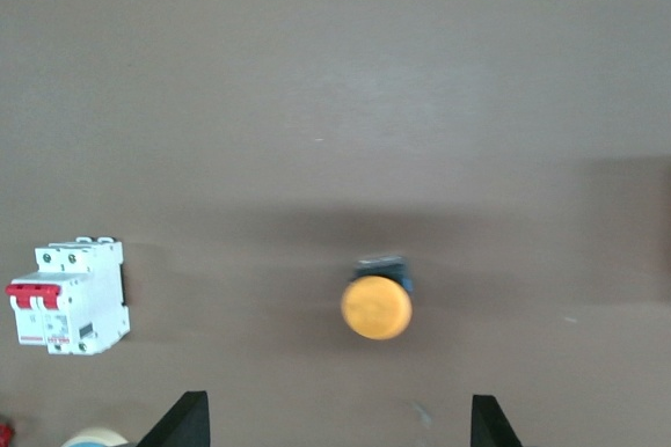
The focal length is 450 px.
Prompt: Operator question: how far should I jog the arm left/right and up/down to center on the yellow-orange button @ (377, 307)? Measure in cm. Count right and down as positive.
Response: (1.4, -0.9)

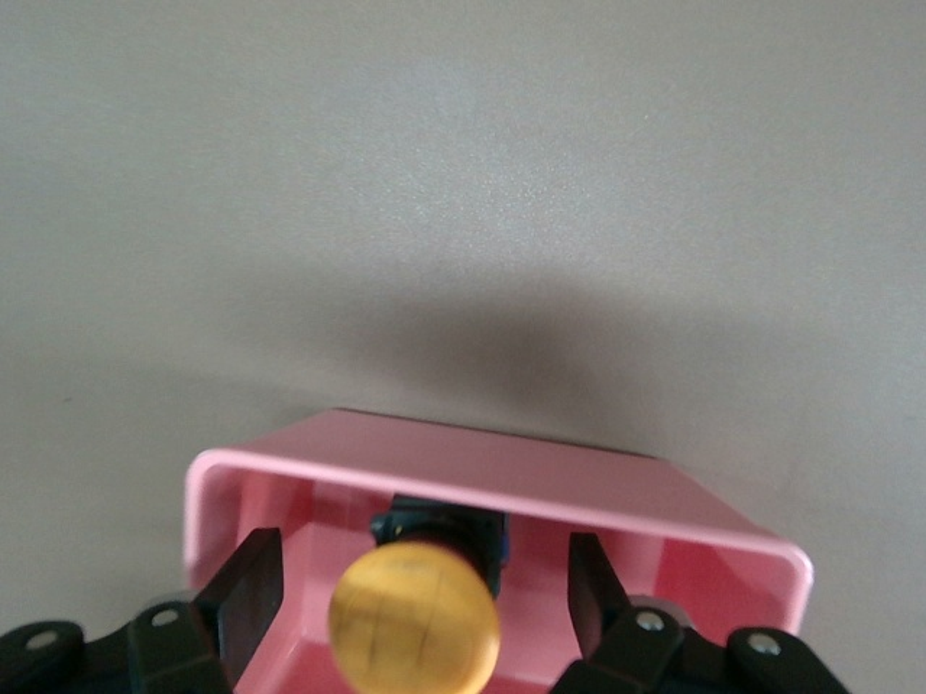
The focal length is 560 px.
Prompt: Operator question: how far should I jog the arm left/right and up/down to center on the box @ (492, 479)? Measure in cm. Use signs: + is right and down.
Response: (1.7, -2.8)

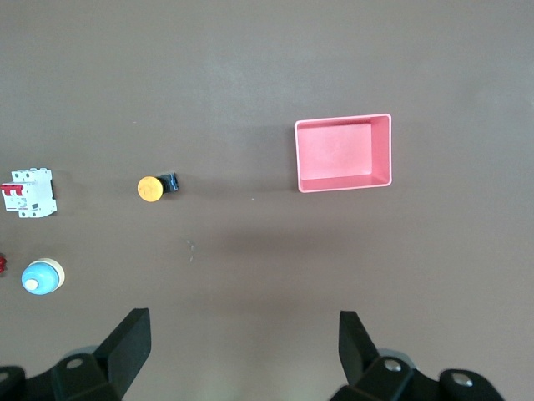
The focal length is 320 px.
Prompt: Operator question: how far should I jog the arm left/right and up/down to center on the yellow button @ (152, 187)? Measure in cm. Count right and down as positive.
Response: (-16.3, -4.3)

